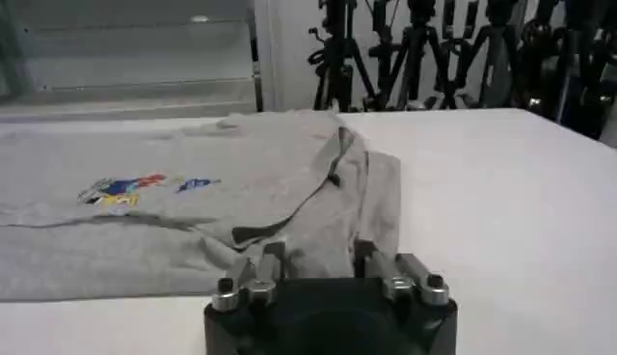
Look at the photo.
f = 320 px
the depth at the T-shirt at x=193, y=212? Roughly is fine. The depth of the T-shirt at x=193, y=212 is 26 centimeters.
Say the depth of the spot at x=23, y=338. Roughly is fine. The spot at x=23, y=338 is at a depth of 17 centimeters.
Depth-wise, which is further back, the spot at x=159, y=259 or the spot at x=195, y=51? Of the spot at x=159, y=259 and the spot at x=195, y=51, the one sitting further away is the spot at x=195, y=51.
